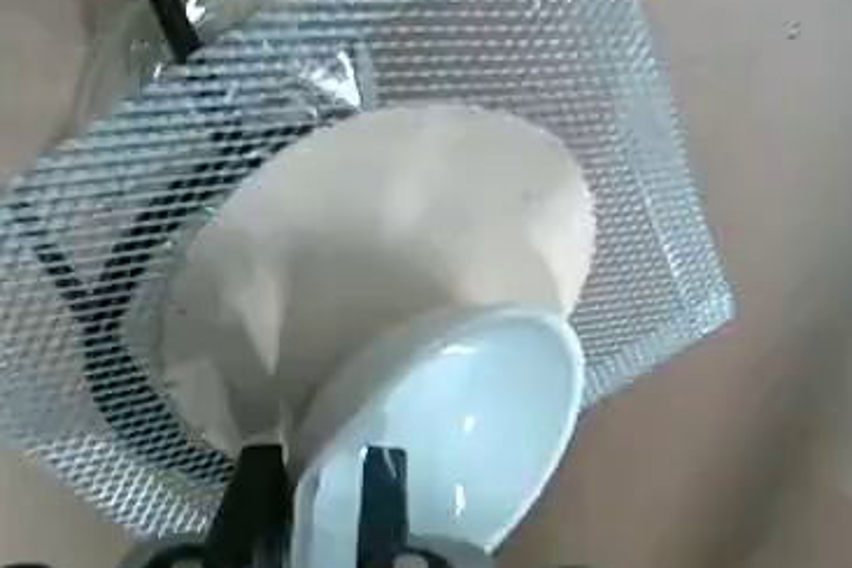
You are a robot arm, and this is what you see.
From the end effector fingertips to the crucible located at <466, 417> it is 2.8 centimetres.
